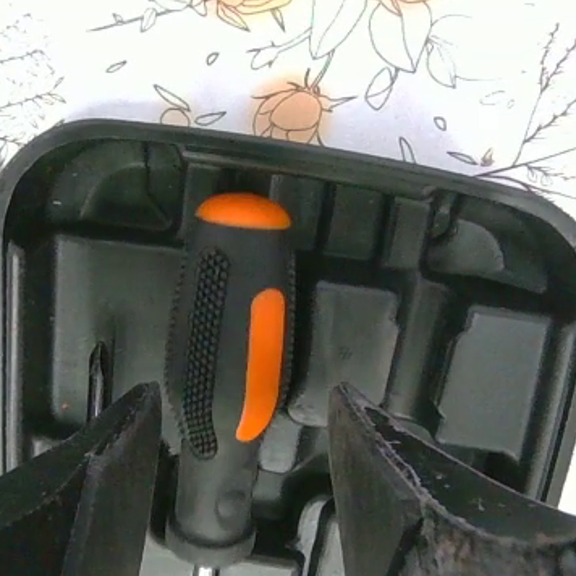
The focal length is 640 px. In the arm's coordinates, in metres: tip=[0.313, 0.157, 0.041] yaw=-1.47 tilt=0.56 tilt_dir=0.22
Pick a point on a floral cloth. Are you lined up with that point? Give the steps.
Floral cloth: at (571, 63)
Spot straight below the gripper: (242, 397)
Gap right in the image ≈ 0.079 m
Gap up in the image ≈ 0.075 m
Image right, in the arm's axes = (cos(yaw), sin(yaw)) = (cos(-1.47), sin(-1.47)) = (0.101, -0.995)
Image up, in the arm's axes = (-sin(yaw), cos(yaw)) = (0.995, 0.101)
Move = gap right × image right + gap up × image up = 0.079 × (0.101, -0.995) + 0.075 × (0.995, 0.101) = (0.083, -0.071) m
New position = tip + move = (0.313, 0.157) + (0.083, -0.071) = (0.396, 0.086) m
Length of the move = √(0.083² + (-0.071)²) = 0.109 m
Lined up (within 0.02 m)? 0.109 ≥ 0.02, so no
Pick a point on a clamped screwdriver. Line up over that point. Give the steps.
Clamped screwdriver: at (230, 334)
Spot straight below the gripper: (242, 397)
Gap right in the image ≈ -0.002 m
Gap up in the image ≈ 0.017 m
Image right, in the arm's axes = (cos(yaw), sin(yaw)) = (cos(-1.47), sin(-1.47)) = (0.101, -0.995)
Image up, in the arm's axes = (-sin(yaw), cos(yaw)) = (0.995, 0.101)
Move = gap right × image right + gap up × image up = -0.002 × (0.101, -0.995) + 0.017 × (0.995, 0.101) = (0.017, 0.004) m
New position = tip + move = (0.313, 0.157) + (0.017, 0.004) = (0.330, 0.161) m
Length of the move = √(0.017² + 0.004²) = 0.017 m
Lined up to begin with (within 0.02 m)? 0.017 < 0.02, so yes
